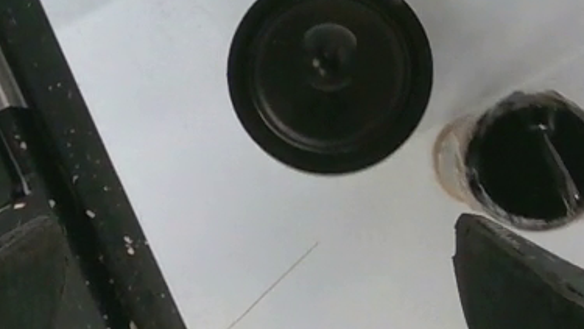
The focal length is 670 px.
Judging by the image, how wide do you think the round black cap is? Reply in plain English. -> I'd say 2.4 inches.
